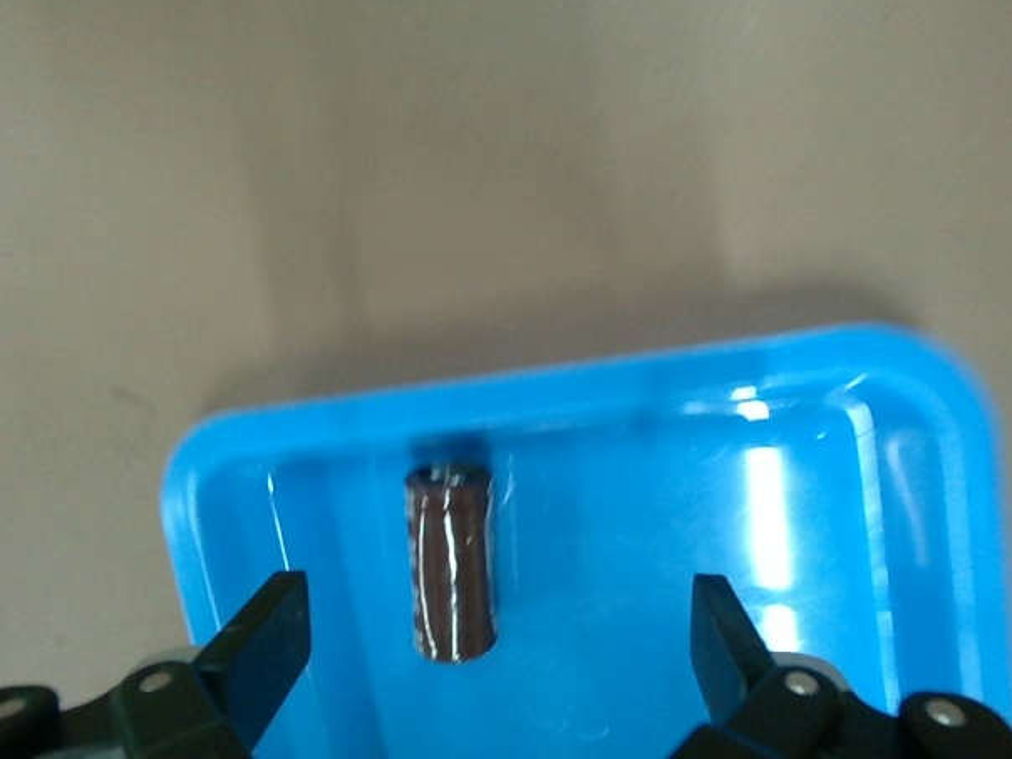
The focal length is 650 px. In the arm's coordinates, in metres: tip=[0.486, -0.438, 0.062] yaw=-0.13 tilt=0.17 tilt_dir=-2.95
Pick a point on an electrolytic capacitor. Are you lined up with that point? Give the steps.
Electrolytic capacitor: at (449, 562)
Going straight down, the gripper lands at: (542, 515)
Gap right in the picture ~ -0.026 m
Gap up in the picture ~ -0.007 m
Picture right, in the arm's axes = (cos(yaw), sin(yaw)) = (cos(-0.13), sin(-0.13)) = (0.992, -0.130)
Picture up, in the arm's axes = (-sin(yaw), cos(yaw)) = (0.130, 0.992)
Move = gap right * picture right + gap up * picture up = -0.026 * (0.992, -0.130) + (-0.007) * (0.130, 0.992) = (-0.027, -0.004) m
Goal = tip + move = (0.486, -0.438) + (-0.027, -0.004) = (0.459, -0.442) m
Length of the move = sqrt((-0.027)**2 + (-0.004)**2) = 0.027 m
Lined up (within 0.02 m)? 0.027 >= 0.02, so no
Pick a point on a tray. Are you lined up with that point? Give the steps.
Tray: at (838, 508)
Going straight down, the gripper lands at: (542, 515)
Gap right in the picture ~ 0.097 m
Gap up in the picture ~ 0.008 m
Picture right, in the arm's axes = (cos(yaw), sin(yaw)) = (cos(-0.13), sin(-0.13)) = (0.992, -0.130)
Picture up, in the arm's axes = (-sin(yaw), cos(yaw)) = (0.130, 0.992)
Move = gap right * picture right + gap up * picture up = 0.097 * (0.992, -0.130) + 0.008 * (0.130, 0.992) = (0.097, -0.005) m
Goal = tip + move = (0.486, -0.438) + (0.097, -0.005) = (0.583, -0.443) m
Length of the move = sqrt(0.097**2 + (-0.005)**2) = 0.097 m
Lined up (within 0.02 m)? 0.097 >= 0.02, so no
